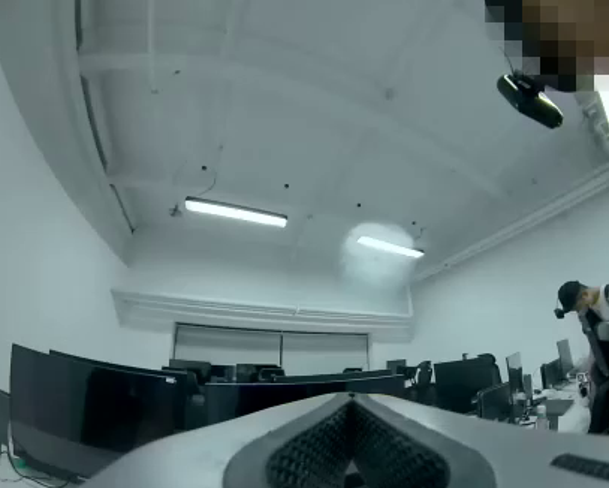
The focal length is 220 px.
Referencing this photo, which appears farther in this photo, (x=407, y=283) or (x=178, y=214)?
(x=407, y=283)

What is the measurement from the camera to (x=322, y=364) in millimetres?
3890

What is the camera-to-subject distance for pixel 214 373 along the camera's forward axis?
3.339 m

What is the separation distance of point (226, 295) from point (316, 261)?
1735 millimetres

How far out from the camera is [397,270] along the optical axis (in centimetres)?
468.7

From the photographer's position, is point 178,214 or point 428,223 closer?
point 178,214

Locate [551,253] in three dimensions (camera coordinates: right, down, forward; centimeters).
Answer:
(345.1, -3.0, 204.9)

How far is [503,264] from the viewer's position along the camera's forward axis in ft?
9.016

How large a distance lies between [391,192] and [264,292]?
261.2 centimetres

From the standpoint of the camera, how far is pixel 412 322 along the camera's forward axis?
4291 mm

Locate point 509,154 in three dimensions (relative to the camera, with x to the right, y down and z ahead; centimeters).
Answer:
(252.1, -129.1, 213.0)

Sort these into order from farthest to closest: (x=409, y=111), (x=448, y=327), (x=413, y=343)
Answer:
(x=413, y=343) > (x=448, y=327) > (x=409, y=111)

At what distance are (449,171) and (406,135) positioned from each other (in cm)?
97.8

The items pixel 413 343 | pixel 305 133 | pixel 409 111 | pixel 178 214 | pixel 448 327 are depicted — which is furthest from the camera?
pixel 413 343

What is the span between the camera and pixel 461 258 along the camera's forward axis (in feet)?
10.896

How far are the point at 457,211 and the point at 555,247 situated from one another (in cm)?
165.0

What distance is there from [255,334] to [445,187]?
3.946 meters

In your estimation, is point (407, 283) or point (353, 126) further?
point (407, 283)

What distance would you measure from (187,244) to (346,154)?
9.699ft

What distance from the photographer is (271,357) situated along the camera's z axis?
3.750 meters

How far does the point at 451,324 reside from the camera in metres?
3.384

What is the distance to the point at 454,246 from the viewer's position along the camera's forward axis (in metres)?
3.650

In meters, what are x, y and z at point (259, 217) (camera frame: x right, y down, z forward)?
(-0.530, -0.312, 2.737)
